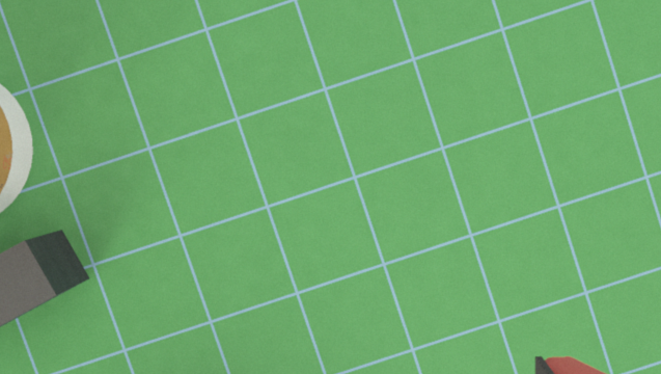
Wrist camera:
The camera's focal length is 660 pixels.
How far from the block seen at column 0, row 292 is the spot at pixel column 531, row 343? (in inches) 8.0 inches
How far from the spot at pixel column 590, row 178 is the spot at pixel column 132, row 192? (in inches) 7.3 inches
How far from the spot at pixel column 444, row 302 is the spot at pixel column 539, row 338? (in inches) 1.6 inches
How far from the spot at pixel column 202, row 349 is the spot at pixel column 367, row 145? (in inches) 4.2 inches
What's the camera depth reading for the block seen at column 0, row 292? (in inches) 9.6 inches
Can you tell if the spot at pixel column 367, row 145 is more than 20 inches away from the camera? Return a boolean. false
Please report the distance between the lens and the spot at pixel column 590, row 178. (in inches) 10.2 inches
